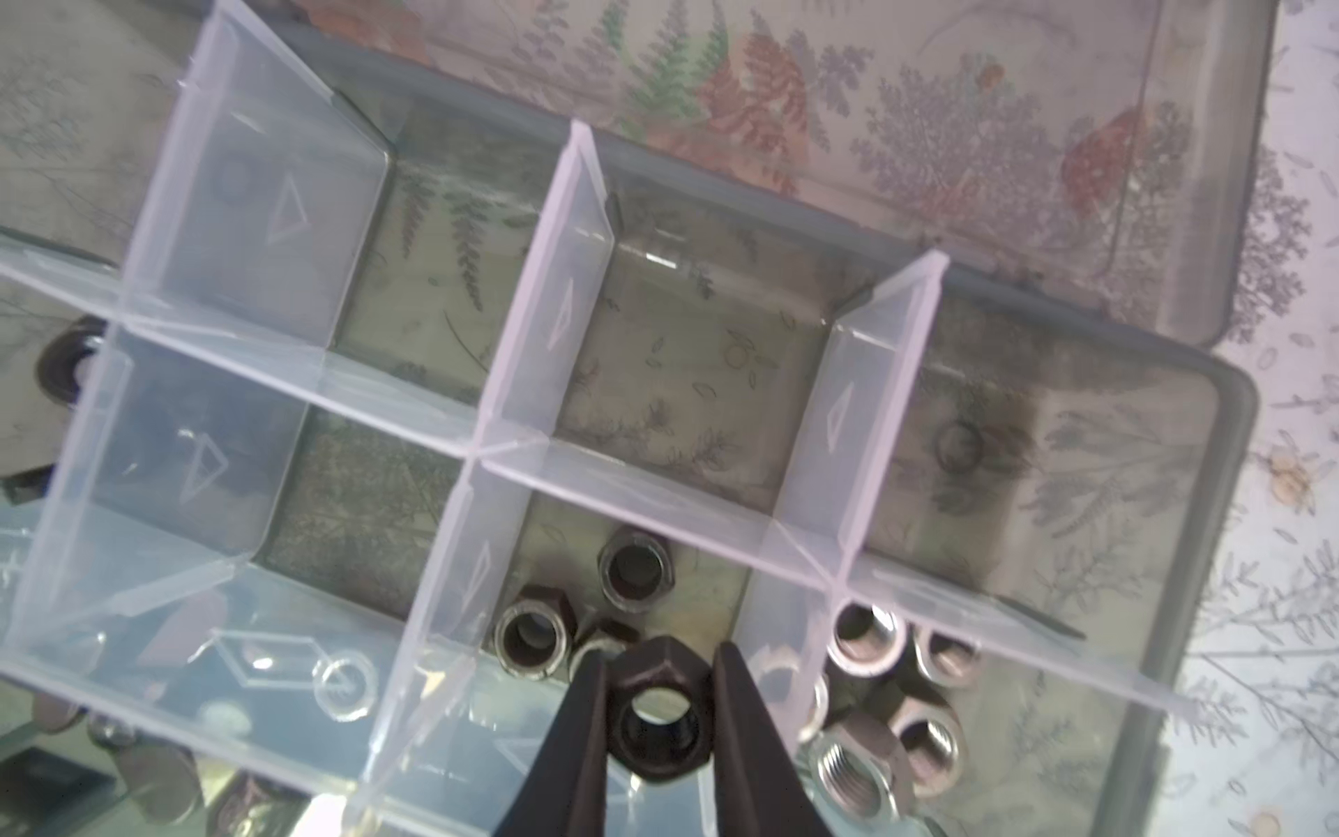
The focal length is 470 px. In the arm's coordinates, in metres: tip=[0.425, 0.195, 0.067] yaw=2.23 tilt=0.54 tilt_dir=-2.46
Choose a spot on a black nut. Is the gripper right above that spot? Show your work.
Black nut: pixel (662, 751)
Where the gripper would land: (656, 677)
Gap right in the image: about 0.001 m
Gap up in the image: about -0.010 m
Image right, in the arm's axes = (cos(yaw), sin(yaw)) = (cos(2.23), sin(2.23)) = (-0.612, 0.790)
Image up, in the arm's axes = (-sin(yaw), cos(yaw)) = (-0.790, -0.612)
Move = gap right * image right + gap up * image up = 0.001 * (-0.612, 0.790) + (-0.010) * (-0.790, -0.612) = (0.007, 0.007) m
Goal = tip + move = (0.425, 0.195) + (0.007, 0.007) = (0.432, 0.202) m
Distance to move = sqrt(0.007^2 + 0.007^2) = 0.010 m
Lined up (within 0.02 m)? 0.010 < 0.02, so yes
